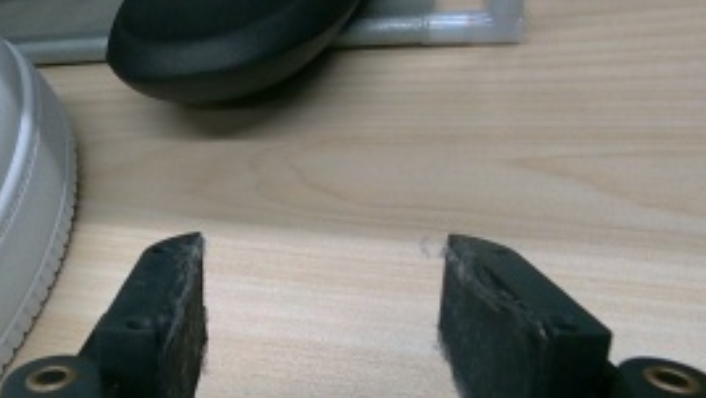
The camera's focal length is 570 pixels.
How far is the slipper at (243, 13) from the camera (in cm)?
20.5
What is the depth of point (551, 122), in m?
0.182
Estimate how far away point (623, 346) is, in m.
0.129
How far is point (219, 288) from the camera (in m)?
0.162
